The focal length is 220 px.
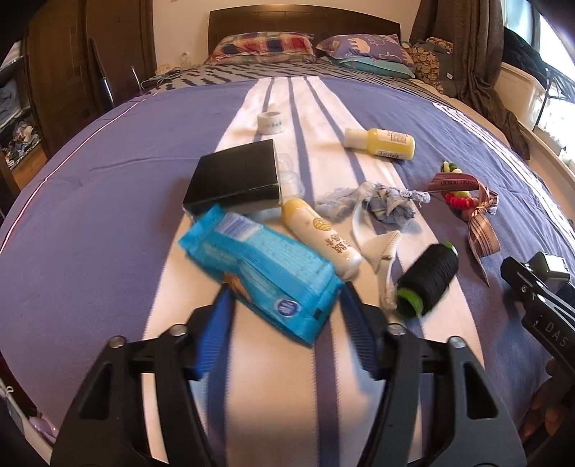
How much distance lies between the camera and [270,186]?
137 mm

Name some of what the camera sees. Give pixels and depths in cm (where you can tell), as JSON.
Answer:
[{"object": "black thread spool", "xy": [428, 280]}, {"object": "striped ribbon", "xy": [478, 216], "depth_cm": 13.4}, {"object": "white tape roll", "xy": [270, 122], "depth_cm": 25.8}, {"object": "white strap", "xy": [377, 248], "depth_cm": 13.5}, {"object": "cream tube", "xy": [320, 237], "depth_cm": 13.1}, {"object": "crumpled blue cloth scrap", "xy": [381, 205], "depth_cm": 15.6}]

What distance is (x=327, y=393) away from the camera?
8.3 cm

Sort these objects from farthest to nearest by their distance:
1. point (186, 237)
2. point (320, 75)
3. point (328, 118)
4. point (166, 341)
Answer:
1. point (320, 75)
2. point (328, 118)
3. point (186, 237)
4. point (166, 341)

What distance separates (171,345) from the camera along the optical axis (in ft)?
0.209

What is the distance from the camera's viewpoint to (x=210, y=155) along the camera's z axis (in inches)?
7.20

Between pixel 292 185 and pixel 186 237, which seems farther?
pixel 292 185

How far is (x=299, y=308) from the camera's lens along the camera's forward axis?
9.9cm

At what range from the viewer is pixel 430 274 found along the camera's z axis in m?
0.098

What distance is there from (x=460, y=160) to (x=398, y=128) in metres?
0.118

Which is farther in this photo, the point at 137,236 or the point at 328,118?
the point at 328,118

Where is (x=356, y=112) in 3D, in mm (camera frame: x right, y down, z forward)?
(121, -213, 342)

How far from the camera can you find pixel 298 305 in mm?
100

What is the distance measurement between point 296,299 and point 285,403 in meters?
0.053

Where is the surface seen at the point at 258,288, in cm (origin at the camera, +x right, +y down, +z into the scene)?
(-1.5, 2.8, 10.7)

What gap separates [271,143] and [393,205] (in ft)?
0.360

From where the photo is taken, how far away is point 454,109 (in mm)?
684

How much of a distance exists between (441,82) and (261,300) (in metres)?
1.630
